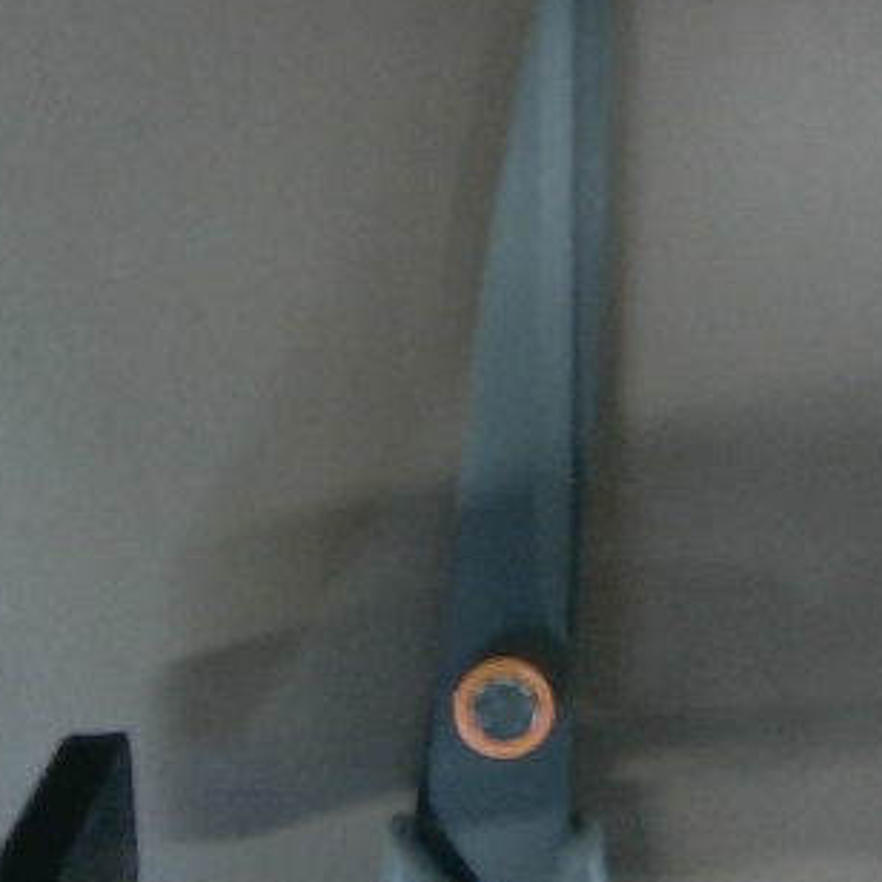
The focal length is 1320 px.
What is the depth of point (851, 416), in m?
0.145
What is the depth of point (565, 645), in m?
0.144
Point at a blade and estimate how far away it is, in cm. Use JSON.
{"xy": [502, 814], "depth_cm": 14.5}
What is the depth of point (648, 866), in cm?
15.3
